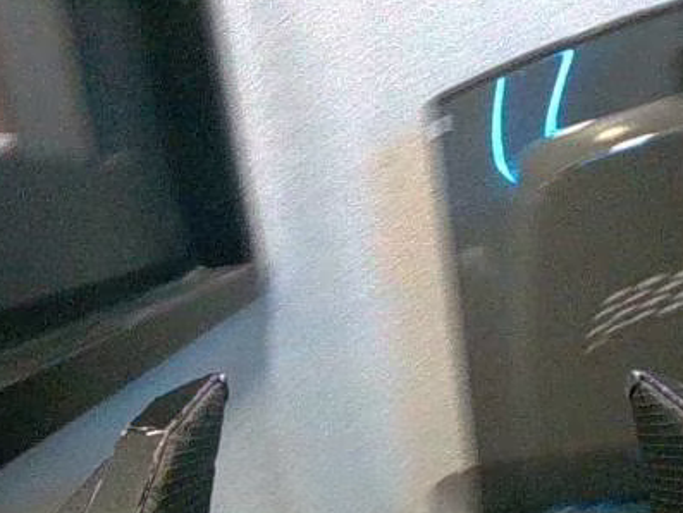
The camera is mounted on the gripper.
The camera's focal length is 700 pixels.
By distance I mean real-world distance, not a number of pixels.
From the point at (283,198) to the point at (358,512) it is 11.2 inches.
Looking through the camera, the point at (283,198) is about 23.7 inches away.
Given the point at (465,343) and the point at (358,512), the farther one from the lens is the point at (358,512).
